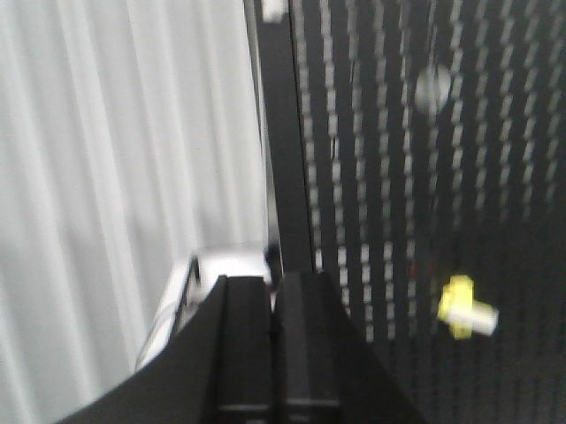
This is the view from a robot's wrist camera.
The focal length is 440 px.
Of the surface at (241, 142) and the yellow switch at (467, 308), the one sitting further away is the surface at (241, 142).
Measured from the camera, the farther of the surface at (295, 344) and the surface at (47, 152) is the surface at (47, 152).
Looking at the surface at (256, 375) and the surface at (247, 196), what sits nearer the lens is the surface at (256, 375).
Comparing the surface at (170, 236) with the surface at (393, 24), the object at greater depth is the surface at (170, 236).
